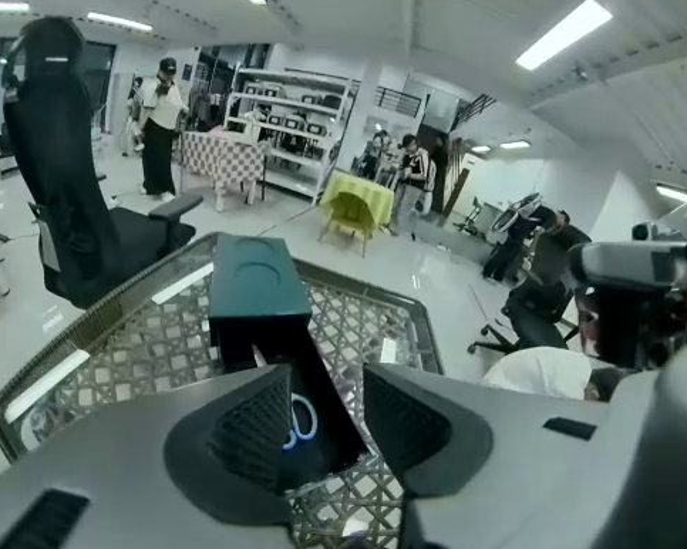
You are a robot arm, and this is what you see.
What's the range from the camera to the spot at pixel (494, 279)? Measure in cm. Return JSON.
=> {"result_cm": 292}
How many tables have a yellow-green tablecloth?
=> There is one table with a yellow-green tablecloth.
which of the lid at pixel (258, 275) and the scissors at pixel (300, 421) does the camera see from farther away
Return JSON.
=> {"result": "lid"}
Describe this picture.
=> A gripper reaches over a glass-topped woven table holding an open dark box, in a bright white room with office chairs, shelves, cloth-covered tables and several people.
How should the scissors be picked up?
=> By the handles, with the blades kept closed.
